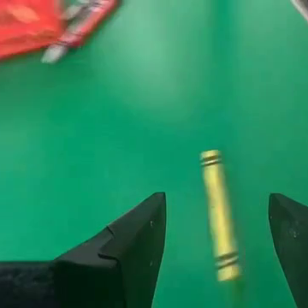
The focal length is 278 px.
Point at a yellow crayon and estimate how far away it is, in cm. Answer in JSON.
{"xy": [218, 213], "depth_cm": 15.8}
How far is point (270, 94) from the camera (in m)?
0.21
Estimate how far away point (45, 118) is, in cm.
21.3
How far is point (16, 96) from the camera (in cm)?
22.8
